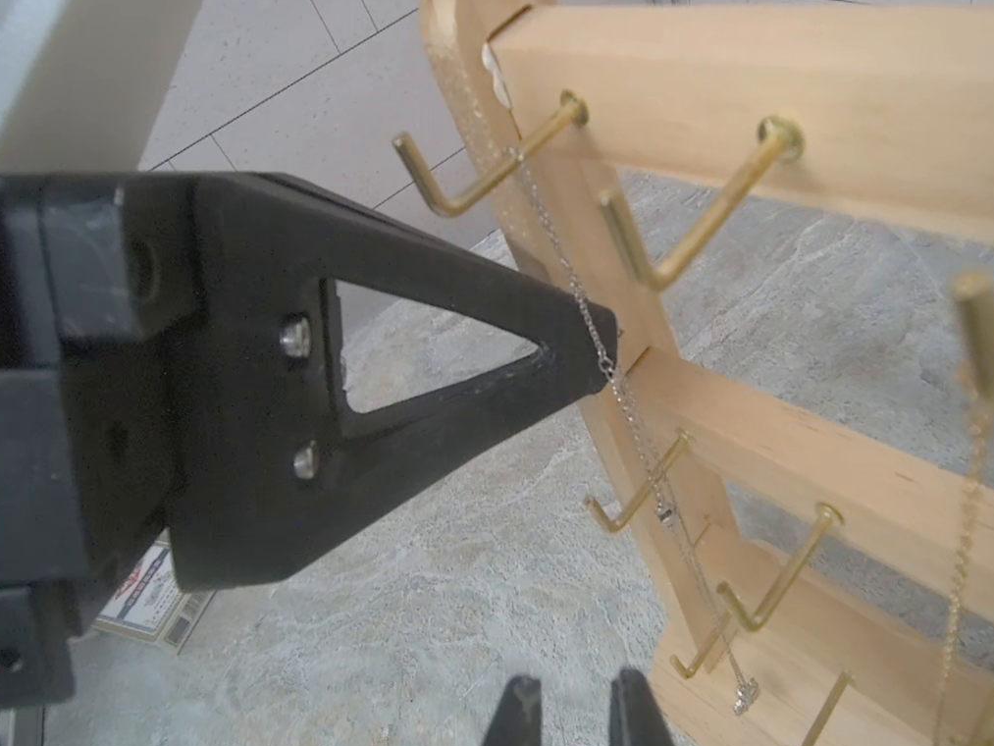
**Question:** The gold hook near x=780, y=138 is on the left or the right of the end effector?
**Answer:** right

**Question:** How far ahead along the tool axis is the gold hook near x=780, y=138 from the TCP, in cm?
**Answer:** approximately 2.7 cm

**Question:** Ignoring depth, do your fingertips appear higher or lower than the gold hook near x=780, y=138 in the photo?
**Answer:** lower

